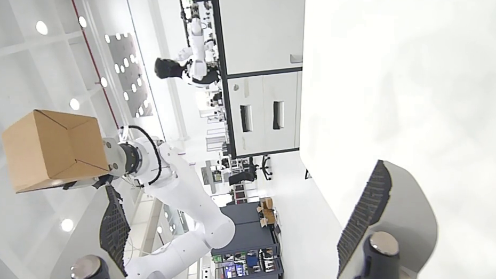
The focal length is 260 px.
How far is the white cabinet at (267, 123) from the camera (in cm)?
105.3
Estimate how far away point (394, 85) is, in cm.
34.1
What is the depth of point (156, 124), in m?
6.079
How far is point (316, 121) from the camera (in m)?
0.637
